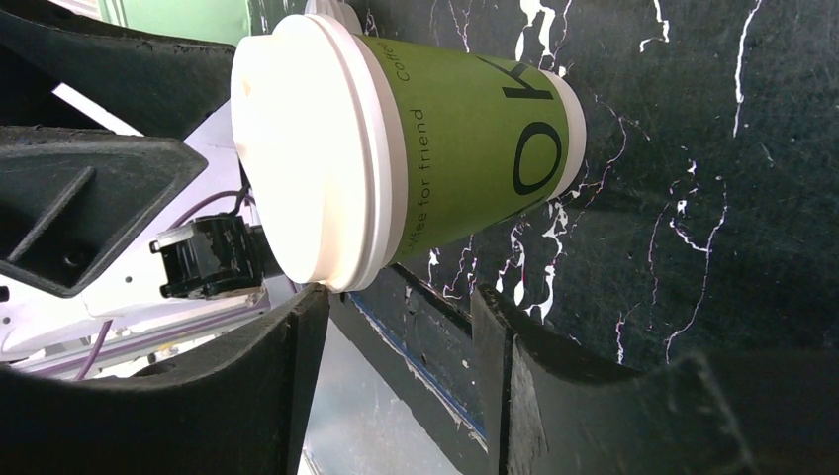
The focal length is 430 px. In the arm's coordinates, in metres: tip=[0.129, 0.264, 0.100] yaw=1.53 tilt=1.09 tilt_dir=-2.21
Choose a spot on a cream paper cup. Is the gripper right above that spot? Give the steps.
Cream paper cup: at (409, 141)
Going straight down, the gripper lands at: (569, 243)
Offset right in the picture ~ 0.018 m, ignoring height (the point only appears left of the landing spot because of the viewpoint)
Offset up in the picture ~ 0.054 m
Picture right, in the arm's axes = (cos(yaw), sin(yaw)) = (cos(1.53), sin(1.53)) = (0.041, 0.999)
Picture up, in the arm's axes = (-sin(yaw), cos(yaw)) = (-0.999, 0.041)
Move = offset right * picture right + offset up * picture up = 0.018 * (0.041, 0.999) + 0.054 * (-0.999, 0.041) = (-0.053, 0.020) m
Target = tip + move = (0.129, 0.264) + (-0.053, 0.020) = (0.076, 0.284) m
Distance to move = sqrt((-0.053)**2 + 0.020**2) = 0.057 m
Lined up (within 0.02 m)? 0.057 >= 0.02, so no
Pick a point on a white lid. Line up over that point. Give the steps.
White lid: at (295, 109)
Going straight down, the gripper lands at: (569, 243)
Offset right in the picture ~ -0.004 m
Offset up in the picture ~ 0.062 m
Picture right, in the arm's axes = (cos(yaw), sin(yaw)) = (cos(1.53), sin(1.53)) = (0.041, 0.999)
Picture up, in the arm's axes = (-sin(yaw), cos(yaw)) = (-0.999, 0.041)
Move = offset right * picture right + offset up * picture up = -0.004 * (0.041, 0.999) + 0.062 * (-0.999, 0.041) = (-0.062, -0.001) m
Target = tip + move = (0.129, 0.264) + (-0.062, -0.001) = (0.067, 0.263) m
Distance to move = sqrt((-0.062)**2 + (-0.001)**2) = 0.062 m
Lined up before the move (within 0.02 m)? 0.062 >= 0.02, so no
